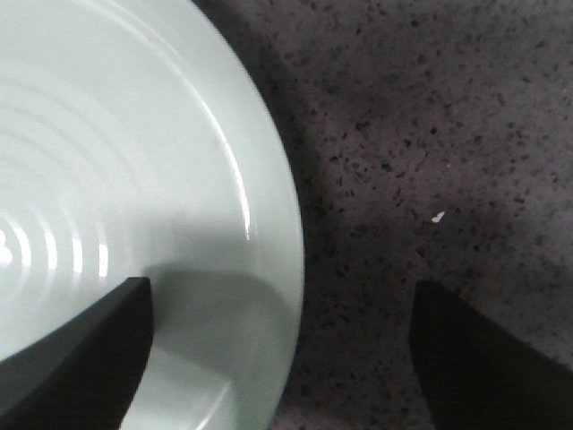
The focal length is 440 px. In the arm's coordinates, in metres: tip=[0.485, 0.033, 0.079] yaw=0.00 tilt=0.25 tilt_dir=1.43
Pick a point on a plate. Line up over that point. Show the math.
Plate: pixel (144, 166)
Going straight down, the gripper lands at: (286, 303)
Error right in the image: about -0.041 m
Error up in the image: about 0.038 m
Image right, in the arm's axes = (cos(yaw), sin(yaw)) = (cos(0.00), sin(0.00)) = (1.000, 0.000)
Image up, in the arm's axes = (-sin(yaw), cos(yaw)) = (0.000, 1.000)
Move = error right * image right + error up * image up = -0.041 * (1.000, 0.000) + 0.038 * (0.000, 1.000) = (-0.041, 0.038) m
Target = tip + move = (0.485, 0.033) + (-0.041, 0.038) = (0.444, 0.071) m
Length of the move = sqrt((-0.041)^2 + 0.038^2) = 0.056 m
Already lined up (within 0.02 m)? 0.056 >= 0.02, so no
